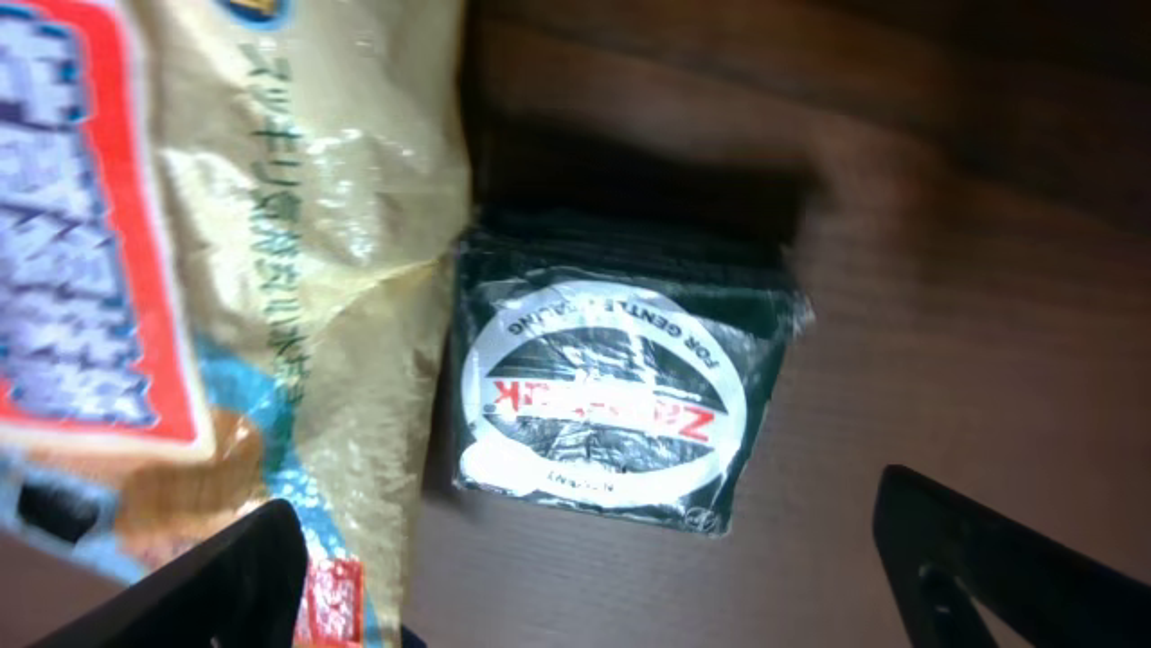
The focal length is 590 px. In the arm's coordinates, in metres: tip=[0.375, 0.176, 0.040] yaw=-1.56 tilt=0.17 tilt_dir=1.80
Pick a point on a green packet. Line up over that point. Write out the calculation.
Green packet: pixel (630, 321)
Where the gripper would land: (591, 435)
Error right in the image ≈ 0.006 m
Error up in the image ≈ 0.027 m
Image right, in the arm's axes = (cos(yaw), sin(yaw)) = (cos(-1.56), sin(-1.56)) = (0.011, -1.000)
Image up, in the arm's axes = (-sin(yaw), cos(yaw)) = (1.000, 0.011)
Move = error right · image right + error up · image up = 0.006 · (0.011, -1.000) + 0.027 · (1.000, 0.011) = (0.027, -0.006) m
New position = tip + move = (0.375, 0.176) + (0.027, -0.006) = (0.402, 0.170) m
Length of the move = √(0.027² + (-0.006)²) = 0.028 m
Already lined up (within 0.02 m)? 0.028 ≥ 0.02, so no
